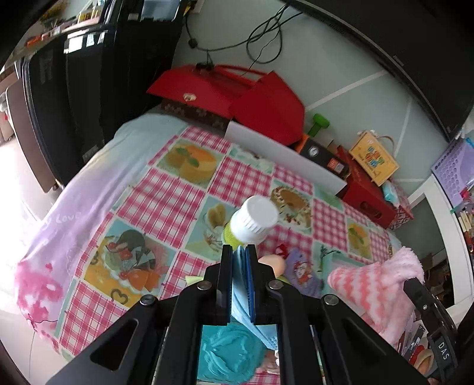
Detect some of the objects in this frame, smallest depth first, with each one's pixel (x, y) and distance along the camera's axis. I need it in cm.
- red gift box: [360, 192]; 55.3 cm
- yellow box: [377, 162]; 56.1 cm
- green dumbbell: [320, 121]; 62.2 cm

